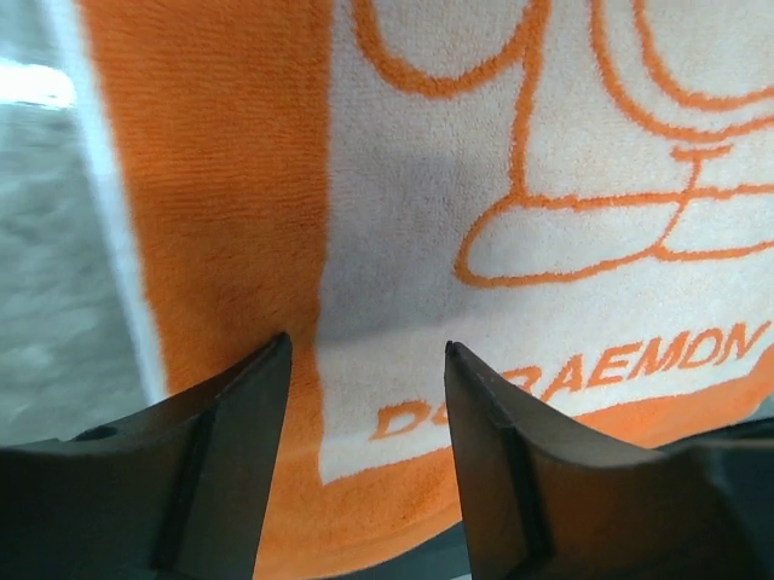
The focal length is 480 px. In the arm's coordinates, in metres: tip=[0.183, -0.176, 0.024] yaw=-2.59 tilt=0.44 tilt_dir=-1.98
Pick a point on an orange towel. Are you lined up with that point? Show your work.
Orange towel: pixel (527, 180)
Going straight down, the gripper lands at: (357, 330)
Gap right in the picture ~ 0.053 m
Gap up in the picture ~ 0.047 m
Picture right, in the arm's axes = (cos(yaw), sin(yaw)) = (cos(-2.59), sin(-2.59)) = (-0.852, -0.524)
Picture up, in the arm's axes = (-sin(yaw), cos(yaw)) = (0.524, -0.852)
Move = gap right * picture right + gap up * picture up = 0.053 * (-0.852, -0.524) + 0.047 * (0.524, -0.852) = (-0.021, -0.068) m
Target = tip + move = (0.183, -0.176) + (-0.021, -0.068) = (0.162, -0.244) m
Distance to move = sqrt((-0.021)**2 + (-0.068)**2) = 0.071 m
Lined up (within 0.02 m)? 0.071 >= 0.02, so no
